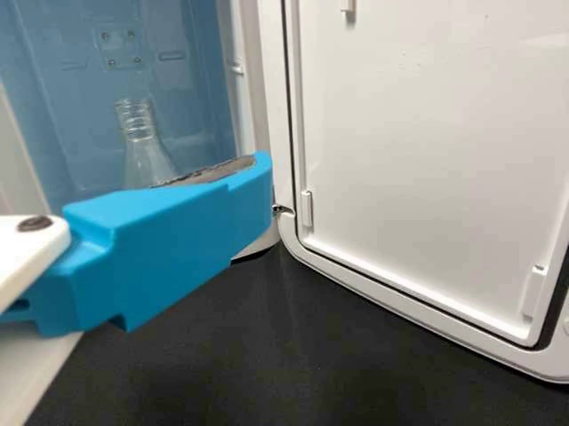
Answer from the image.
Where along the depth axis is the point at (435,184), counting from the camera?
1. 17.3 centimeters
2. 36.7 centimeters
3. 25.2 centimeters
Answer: 3
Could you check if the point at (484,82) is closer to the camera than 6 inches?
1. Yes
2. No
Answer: 2
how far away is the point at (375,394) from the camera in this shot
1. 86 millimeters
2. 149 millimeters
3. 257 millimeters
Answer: 3
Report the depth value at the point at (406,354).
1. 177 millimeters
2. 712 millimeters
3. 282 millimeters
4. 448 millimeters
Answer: 3
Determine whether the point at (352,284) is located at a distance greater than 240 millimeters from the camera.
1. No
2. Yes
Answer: 2
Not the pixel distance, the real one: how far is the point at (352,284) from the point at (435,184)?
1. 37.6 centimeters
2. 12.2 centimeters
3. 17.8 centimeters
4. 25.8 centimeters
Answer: 2
